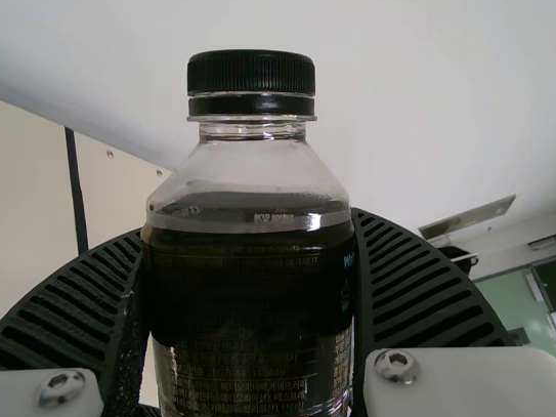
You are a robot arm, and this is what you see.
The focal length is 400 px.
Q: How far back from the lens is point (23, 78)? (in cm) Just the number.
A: 61.4
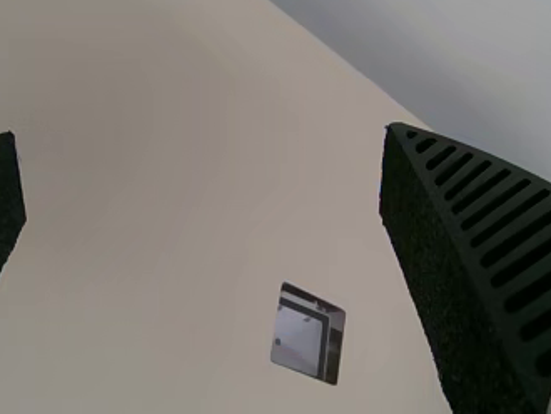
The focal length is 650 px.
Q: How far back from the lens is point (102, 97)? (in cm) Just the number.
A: 35.9
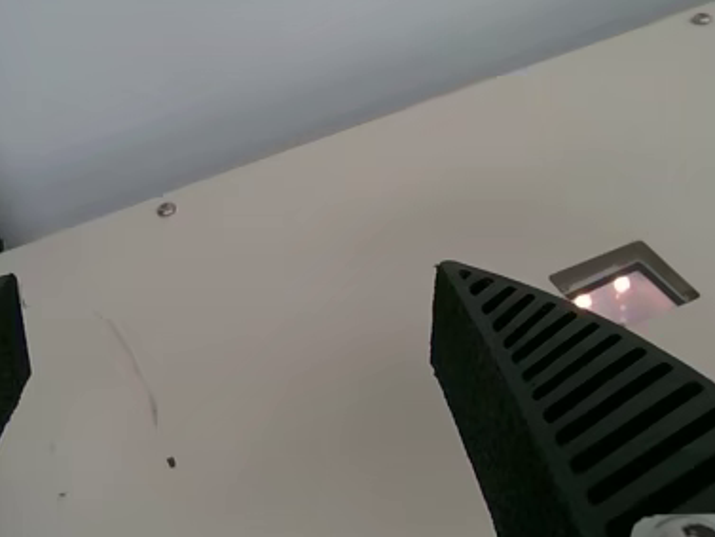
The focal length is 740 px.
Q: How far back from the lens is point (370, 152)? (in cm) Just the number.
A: 52.5
